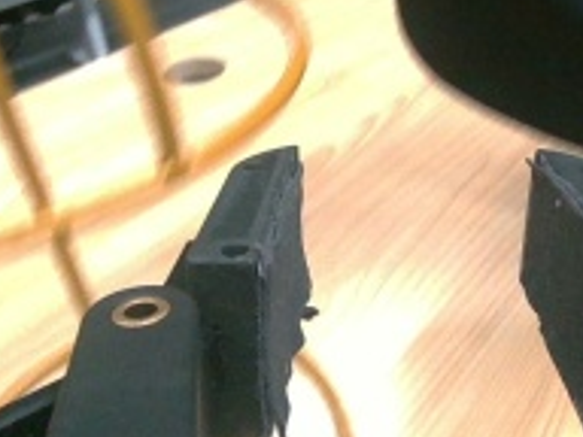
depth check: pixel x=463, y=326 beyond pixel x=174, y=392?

yes

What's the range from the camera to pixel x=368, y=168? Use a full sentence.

Pixel x=368, y=168 appears at a camera distance of 41.6 centimeters.

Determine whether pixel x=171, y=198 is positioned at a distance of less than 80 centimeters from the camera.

yes

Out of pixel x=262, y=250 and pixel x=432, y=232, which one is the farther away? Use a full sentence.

Of the pair pixel x=262, y=250 and pixel x=432, y=232, the one farther out is pixel x=432, y=232.

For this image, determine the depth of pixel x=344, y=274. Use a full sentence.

The estimated depth of pixel x=344, y=274 from the camera is 34.3 centimeters.

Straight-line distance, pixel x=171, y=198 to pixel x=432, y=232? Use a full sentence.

The Euclidean distance from pixel x=171, y=198 to pixel x=432, y=232 measures 15.9 centimeters.

